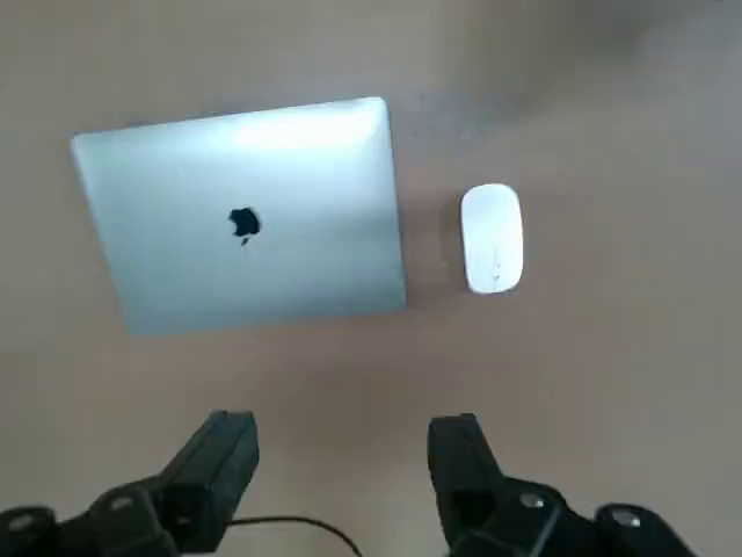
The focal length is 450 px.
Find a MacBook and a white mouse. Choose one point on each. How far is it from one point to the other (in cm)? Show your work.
MacBook: pixel (244, 175), depth ≈ 43.7 cm
White mouse: pixel (490, 237), depth ≈ 45.2 cm
Difference in the image plane ≈ 25.2 cm
Depth difference = 45.2 - 43.7 = 1.5 cm
Distance = sqrt(difference in the image plane^2 + depth difference^2) = sqrt(25.2^2 + 1.5^2) = 25.2 cm
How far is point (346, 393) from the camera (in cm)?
51.4
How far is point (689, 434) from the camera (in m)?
0.534
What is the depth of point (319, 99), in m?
0.424
